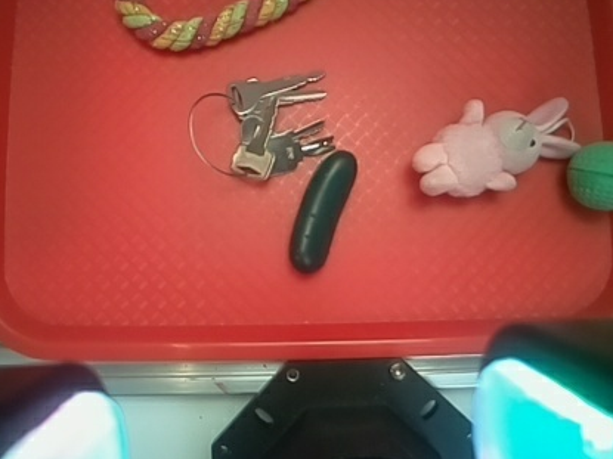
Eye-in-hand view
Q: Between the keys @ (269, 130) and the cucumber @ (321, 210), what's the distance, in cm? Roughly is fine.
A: About 6 cm.
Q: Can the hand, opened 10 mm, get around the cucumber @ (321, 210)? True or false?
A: false
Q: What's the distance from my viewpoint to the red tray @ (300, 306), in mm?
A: 288 mm.
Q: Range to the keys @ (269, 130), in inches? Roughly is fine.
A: Roughly 11 in from the viewpoint.
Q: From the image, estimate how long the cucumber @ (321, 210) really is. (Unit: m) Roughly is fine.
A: About 0.07 m.
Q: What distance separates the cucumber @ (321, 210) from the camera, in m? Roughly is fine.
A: Roughly 0.27 m from the viewpoint.
